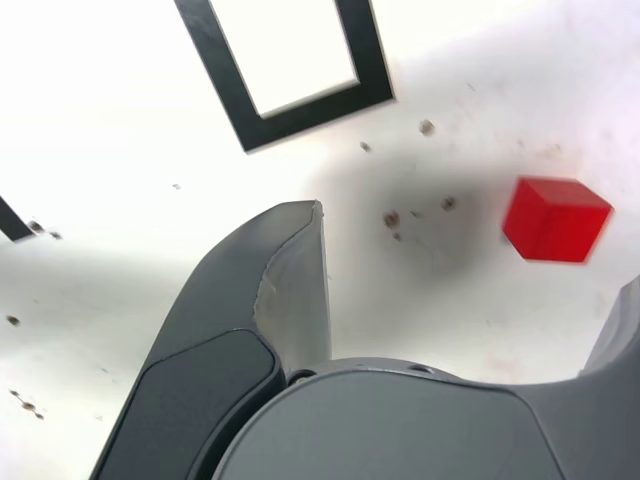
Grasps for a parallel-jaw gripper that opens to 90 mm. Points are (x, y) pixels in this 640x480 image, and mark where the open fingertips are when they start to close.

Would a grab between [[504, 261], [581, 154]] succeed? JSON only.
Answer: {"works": true}

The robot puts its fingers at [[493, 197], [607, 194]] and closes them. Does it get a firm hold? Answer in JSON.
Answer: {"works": true}

